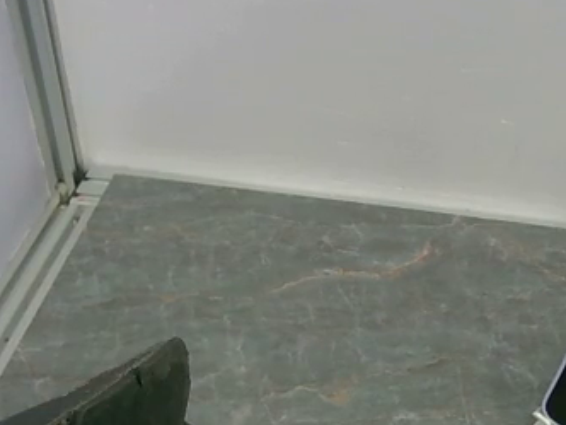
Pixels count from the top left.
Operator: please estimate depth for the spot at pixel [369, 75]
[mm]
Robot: 686mm.
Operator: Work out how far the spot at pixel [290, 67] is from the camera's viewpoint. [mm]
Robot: 694mm.
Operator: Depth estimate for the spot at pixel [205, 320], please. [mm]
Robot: 592mm.
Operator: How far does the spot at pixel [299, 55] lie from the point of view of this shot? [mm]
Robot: 685mm.
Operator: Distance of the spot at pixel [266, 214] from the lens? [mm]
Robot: 714mm.
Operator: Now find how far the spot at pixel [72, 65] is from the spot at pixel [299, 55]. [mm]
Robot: 231mm.
